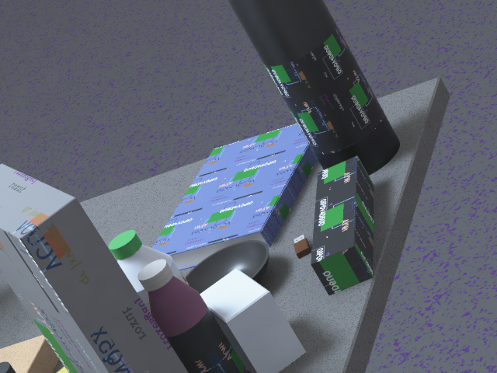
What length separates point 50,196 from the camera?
4.515 ft

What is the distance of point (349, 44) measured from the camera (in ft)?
14.49

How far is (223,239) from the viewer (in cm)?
180.3

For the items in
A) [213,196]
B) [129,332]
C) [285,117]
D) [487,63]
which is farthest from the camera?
[285,117]

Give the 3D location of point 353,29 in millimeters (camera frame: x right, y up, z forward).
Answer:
(281, 419, 4498)

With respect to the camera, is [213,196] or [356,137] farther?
[213,196]

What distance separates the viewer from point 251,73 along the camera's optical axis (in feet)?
15.10

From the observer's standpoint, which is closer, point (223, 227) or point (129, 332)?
point (129, 332)

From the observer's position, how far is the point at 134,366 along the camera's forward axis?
139.5 centimetres

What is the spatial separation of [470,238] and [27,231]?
2.00 metres

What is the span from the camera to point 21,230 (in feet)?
4.41

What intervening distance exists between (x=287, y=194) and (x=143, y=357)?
0.48 meters

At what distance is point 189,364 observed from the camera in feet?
5.05

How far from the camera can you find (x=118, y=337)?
1.38 metres

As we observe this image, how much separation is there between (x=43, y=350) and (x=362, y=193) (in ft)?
1.24

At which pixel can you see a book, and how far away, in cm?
(238, 196), 187.9 cm

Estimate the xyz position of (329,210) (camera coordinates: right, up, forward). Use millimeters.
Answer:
(81, -24, 1692)

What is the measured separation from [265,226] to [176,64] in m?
3.23

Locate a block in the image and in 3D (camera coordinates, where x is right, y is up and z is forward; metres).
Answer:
(253,323), at (0.005, -0.124, 1.532)
